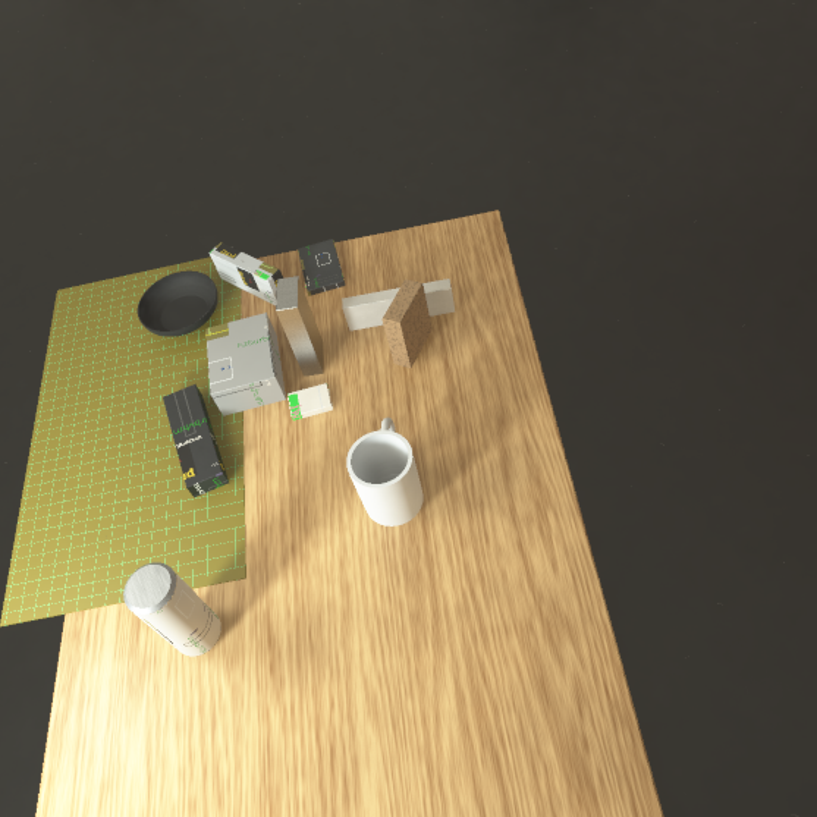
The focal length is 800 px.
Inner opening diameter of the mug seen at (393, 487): 6.3 cm
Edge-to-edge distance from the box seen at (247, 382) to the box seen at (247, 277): 5.2 cm
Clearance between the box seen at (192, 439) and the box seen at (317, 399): 10.0 cm
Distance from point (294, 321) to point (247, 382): 10.1 cm
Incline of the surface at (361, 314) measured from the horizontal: 90°
